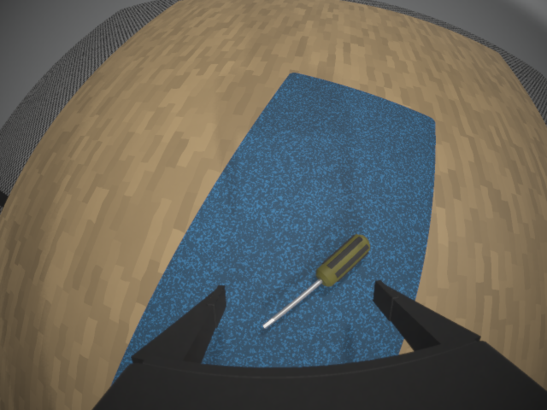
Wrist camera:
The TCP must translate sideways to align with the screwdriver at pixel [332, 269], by 1 inch right.
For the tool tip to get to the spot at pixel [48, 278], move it 11 inches left, 1 inch down and 2 inches forward.
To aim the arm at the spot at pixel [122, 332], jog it 6 inches left and 2 inches down.
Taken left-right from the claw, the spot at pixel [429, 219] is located 6 inches right.
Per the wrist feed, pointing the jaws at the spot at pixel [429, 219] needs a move up.
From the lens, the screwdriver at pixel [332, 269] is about 8 inches away.
